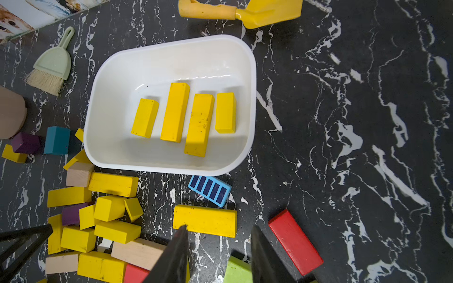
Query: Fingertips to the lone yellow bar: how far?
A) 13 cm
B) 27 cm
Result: A) 13 cm
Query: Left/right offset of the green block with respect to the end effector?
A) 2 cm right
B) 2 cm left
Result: A) 2 cm right
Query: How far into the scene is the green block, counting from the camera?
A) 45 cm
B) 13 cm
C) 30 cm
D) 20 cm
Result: D) 20 cm
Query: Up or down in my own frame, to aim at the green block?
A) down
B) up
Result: A) down
